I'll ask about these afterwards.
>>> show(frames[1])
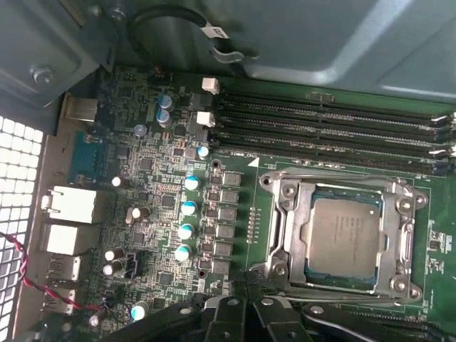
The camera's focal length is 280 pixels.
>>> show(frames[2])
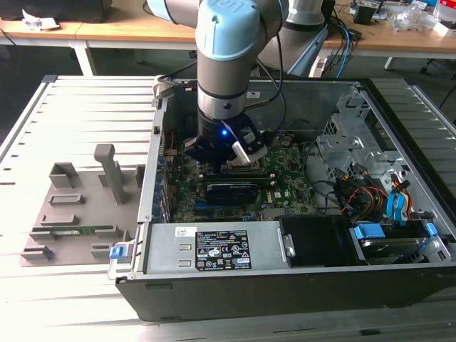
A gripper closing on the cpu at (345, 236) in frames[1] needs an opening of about 4.2 cm.
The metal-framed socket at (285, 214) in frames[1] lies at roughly 16.8 cm from the camera.
